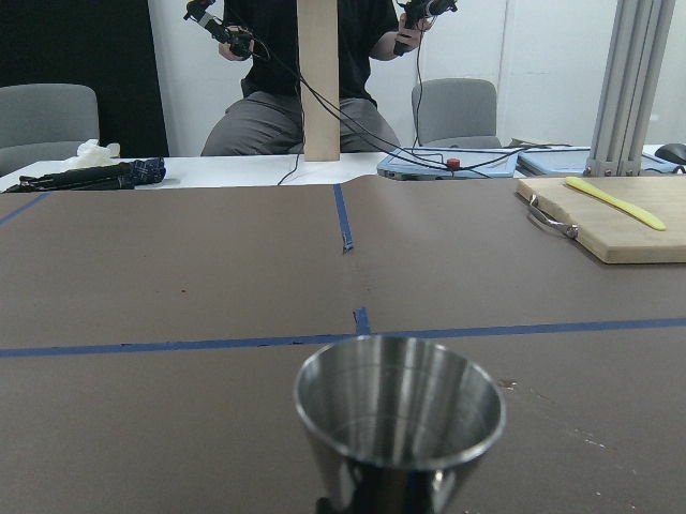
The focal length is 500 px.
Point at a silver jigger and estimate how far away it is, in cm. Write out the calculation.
Position in the image: (401, 414)
Endpoints: (304, 425), (504, 425)
Size in the image = 504 − 304 = 200 px
Physical size ≈ 4.9 cm
Distance = focal length × physical size / size in the image = 500 × 4.9 / 200 = 12.2 cm
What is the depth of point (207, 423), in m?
0.274
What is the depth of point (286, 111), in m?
1.559
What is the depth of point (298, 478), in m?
0.240
